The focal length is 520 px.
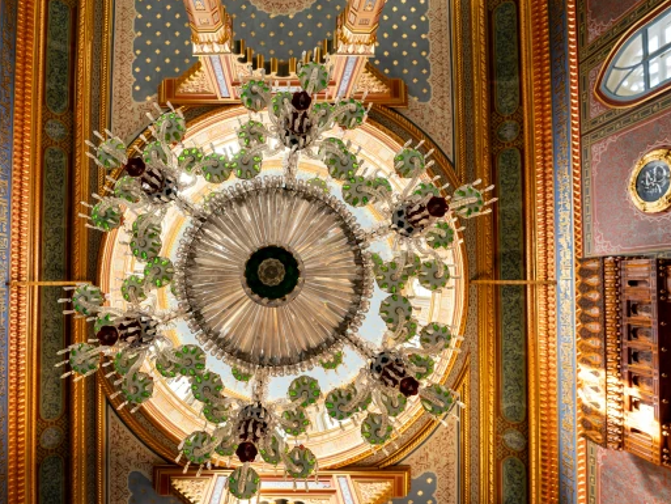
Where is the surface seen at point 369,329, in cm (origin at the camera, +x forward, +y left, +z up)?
(1189, -73, -177)

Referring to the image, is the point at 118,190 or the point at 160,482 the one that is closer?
the point at 118,190

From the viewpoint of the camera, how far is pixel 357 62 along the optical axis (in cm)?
721

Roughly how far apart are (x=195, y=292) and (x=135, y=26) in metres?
5.37

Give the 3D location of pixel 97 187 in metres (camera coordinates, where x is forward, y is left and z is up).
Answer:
(7.72, 3.71, 0.99)

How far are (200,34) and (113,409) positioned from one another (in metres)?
5.80

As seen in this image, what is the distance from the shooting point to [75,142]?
761cm

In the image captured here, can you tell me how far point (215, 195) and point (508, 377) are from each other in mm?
5890

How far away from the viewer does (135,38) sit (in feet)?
25.7

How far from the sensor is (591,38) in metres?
7.24

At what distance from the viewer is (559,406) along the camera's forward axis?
25.7 ft

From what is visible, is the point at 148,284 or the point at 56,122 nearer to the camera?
the point at 148,284

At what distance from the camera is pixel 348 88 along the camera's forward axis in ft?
25.7

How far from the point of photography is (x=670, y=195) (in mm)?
6077

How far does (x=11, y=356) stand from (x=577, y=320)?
7837 millimetres

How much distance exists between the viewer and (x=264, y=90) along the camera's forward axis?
446 centimetres

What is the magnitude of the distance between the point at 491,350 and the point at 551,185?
2.61m

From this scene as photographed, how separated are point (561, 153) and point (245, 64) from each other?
4.63 metres

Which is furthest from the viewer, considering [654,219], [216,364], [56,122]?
[216,364]

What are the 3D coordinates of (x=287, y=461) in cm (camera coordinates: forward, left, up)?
(438, 43, -181)

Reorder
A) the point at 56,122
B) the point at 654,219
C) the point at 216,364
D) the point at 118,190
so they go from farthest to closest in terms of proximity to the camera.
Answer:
1. the point at 216,364
2. the point at 56,122
3. the point at 654,219
4. the point at 118,190

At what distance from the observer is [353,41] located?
6557 mm

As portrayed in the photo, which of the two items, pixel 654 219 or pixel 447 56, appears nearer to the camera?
pixel 654 219
